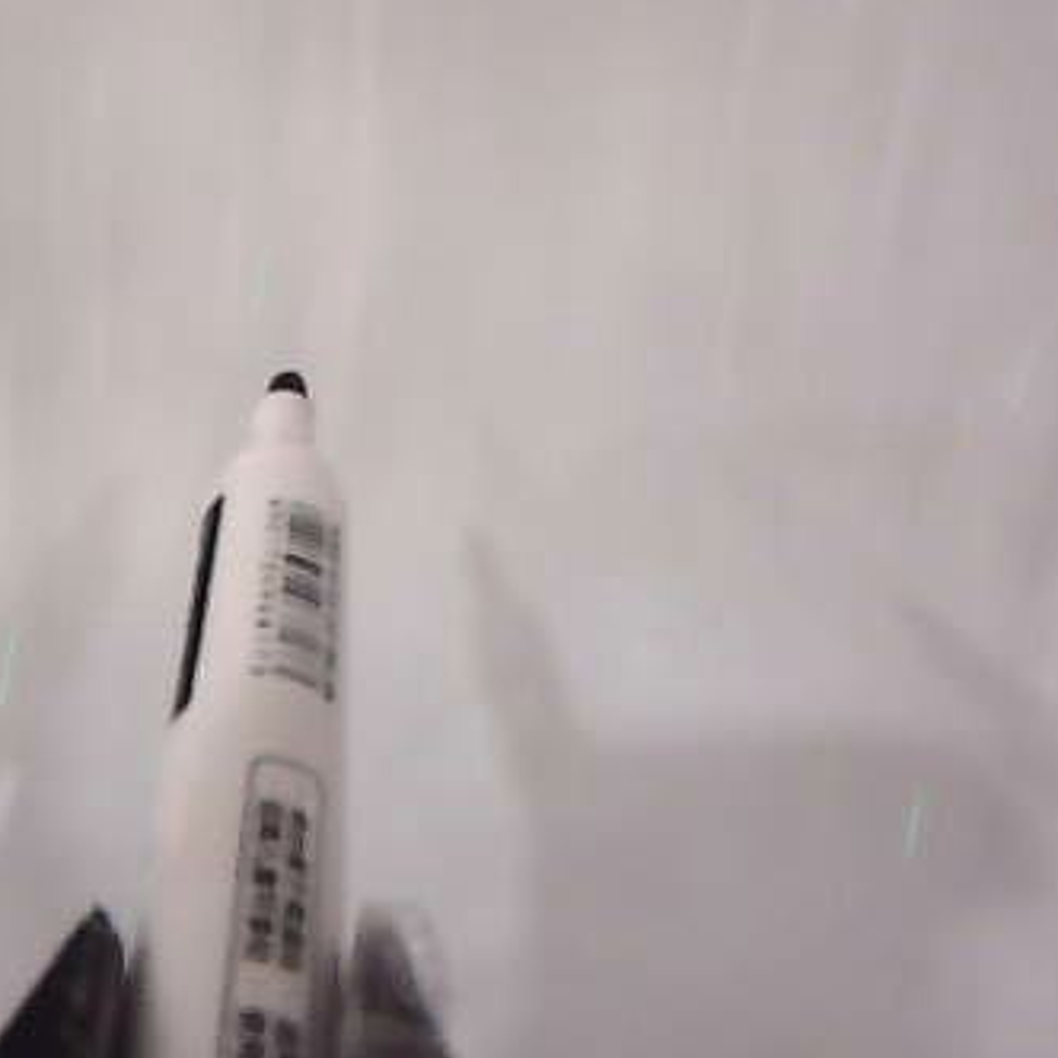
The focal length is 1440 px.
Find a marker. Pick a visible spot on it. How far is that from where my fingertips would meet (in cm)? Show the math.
Where the fingertips would meet: at (223, 958), depth ≈ 9.6 cm
Marker: at (246, 893), depth ≈ 9.7 cm
Forward = object depth − fingertip depth = 9.7 − 9.6 = 0.1 cm
Right of the fingertips ≈ 0.1 cm
Down from the fingertips ≈ -0.4 cm
Straight-line distance = √(forward² + right² + down²) = √(0.1² + 0.1² + (-0.4)²) = 0.4 cm
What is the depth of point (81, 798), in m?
0.313
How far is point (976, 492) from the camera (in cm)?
23.4
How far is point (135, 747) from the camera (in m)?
0.305
